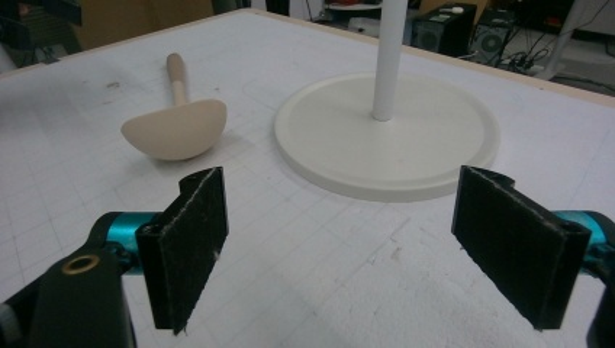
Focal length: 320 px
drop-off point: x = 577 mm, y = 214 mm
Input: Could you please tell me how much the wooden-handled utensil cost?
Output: Sorry, the photo can't show its price.
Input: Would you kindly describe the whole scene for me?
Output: A gripper with two black-padded fingers and teal parts is held over a white table marked with faint grid lines. On the table are a beige scoop-like utensil with a wooden handle and a round, pale base with an upright pole. Dark equipment and cables can be seen in the background.
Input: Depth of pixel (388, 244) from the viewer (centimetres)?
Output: Around 20.2 cm.
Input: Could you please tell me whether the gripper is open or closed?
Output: The gripper is open, with a wide gap between its two fingers.
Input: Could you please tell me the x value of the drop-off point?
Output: 577 mm
